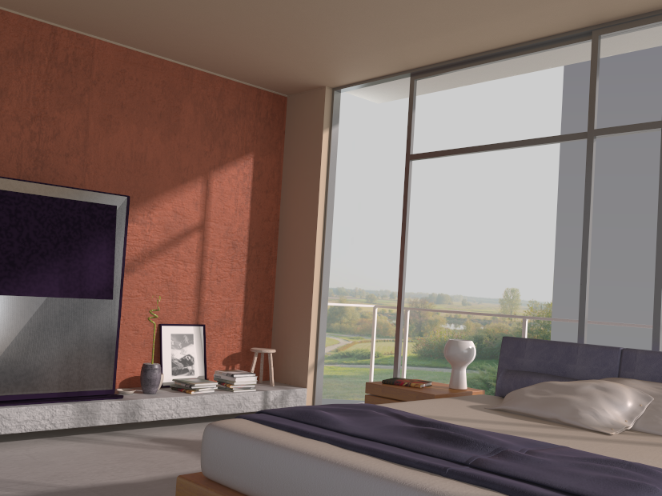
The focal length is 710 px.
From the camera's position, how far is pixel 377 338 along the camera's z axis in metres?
23.7

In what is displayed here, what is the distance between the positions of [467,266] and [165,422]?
62.3ft

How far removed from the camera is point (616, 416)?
3575mm

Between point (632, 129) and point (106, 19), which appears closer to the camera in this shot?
point (632, 129)

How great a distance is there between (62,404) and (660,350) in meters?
4.10

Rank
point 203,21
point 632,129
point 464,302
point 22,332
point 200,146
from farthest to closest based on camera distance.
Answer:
1. point 464,302
2. point 200,146
3. point 203,21
4. point 22,332
5. point 632,129

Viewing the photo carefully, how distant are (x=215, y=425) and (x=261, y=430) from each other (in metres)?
0.25

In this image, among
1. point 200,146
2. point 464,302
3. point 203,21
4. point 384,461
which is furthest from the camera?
point 464,302

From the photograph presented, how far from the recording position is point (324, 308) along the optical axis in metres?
6.79

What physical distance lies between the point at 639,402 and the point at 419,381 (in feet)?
5.58

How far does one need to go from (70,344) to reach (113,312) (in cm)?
40

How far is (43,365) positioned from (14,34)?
2500 mm

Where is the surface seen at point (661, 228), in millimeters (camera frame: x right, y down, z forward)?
(2132, -127, 4516)

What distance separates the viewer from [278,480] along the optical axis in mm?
2769

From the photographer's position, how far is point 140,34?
5797 millimetres

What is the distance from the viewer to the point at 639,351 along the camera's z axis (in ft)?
13.5

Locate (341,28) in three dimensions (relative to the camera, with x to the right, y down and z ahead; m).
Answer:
(0.08, -1.64, 5.35)

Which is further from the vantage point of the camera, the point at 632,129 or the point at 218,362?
the point at 218,362

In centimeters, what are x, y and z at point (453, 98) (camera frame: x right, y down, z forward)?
(420, -513, 2432)

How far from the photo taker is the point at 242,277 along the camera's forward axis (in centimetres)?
688

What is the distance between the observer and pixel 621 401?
363 cm

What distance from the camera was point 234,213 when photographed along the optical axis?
6.83m

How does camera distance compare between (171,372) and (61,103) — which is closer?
(61,103)
